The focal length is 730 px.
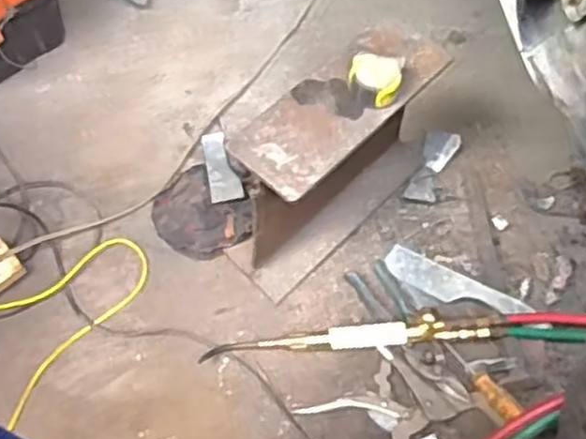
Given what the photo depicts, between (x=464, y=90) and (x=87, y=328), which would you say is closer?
(x=87, y=328)

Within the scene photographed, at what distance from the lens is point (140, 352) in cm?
104.2

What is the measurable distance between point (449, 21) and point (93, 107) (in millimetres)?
708

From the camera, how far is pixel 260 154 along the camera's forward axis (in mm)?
918

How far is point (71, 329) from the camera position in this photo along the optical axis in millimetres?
1061

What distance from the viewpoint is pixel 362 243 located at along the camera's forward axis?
1148 mm

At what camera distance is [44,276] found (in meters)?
1.106

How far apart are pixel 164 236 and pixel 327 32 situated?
0.555 metres

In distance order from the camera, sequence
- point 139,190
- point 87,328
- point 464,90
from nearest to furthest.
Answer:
1. point 87,328
2. point 139,190
3. point 464,90

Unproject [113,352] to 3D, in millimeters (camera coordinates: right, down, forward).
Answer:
(-260, 192, 1040)

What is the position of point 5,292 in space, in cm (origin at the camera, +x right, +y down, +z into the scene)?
(-43.9, 11.1, 107.7)

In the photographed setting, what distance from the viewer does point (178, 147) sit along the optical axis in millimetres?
1259

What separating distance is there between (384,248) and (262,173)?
12.46 inches

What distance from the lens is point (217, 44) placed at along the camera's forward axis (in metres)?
1.418

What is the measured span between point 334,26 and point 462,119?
32.4 centimetres

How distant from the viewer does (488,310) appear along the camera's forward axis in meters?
1.044

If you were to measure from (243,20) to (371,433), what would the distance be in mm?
859

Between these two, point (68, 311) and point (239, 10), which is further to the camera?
point (239, 10)

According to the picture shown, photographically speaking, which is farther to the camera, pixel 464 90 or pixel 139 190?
pixel 464 90

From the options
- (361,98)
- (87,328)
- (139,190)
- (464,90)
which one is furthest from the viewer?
(464,90)

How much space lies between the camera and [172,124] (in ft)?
4.258

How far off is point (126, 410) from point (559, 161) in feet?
2.576

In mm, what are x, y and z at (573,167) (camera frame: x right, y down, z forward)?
(442, -84, 1220)
